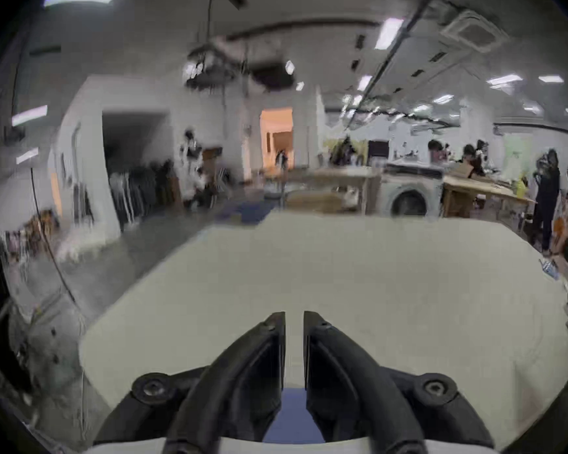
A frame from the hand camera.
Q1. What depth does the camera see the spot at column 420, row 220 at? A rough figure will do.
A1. ~0.9 m

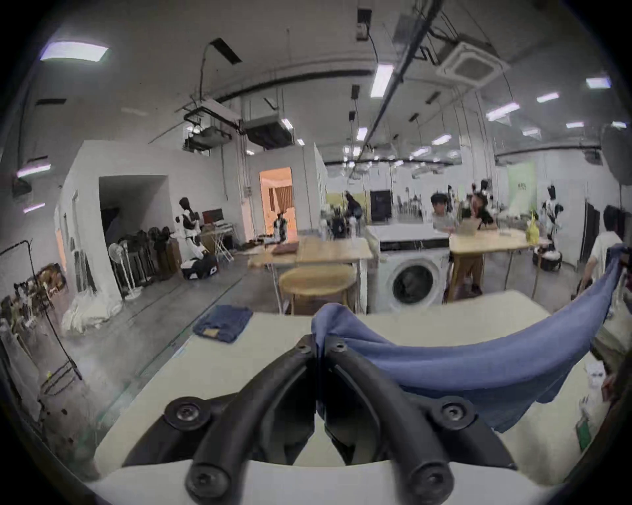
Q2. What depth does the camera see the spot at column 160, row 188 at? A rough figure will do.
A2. ~3.4 m

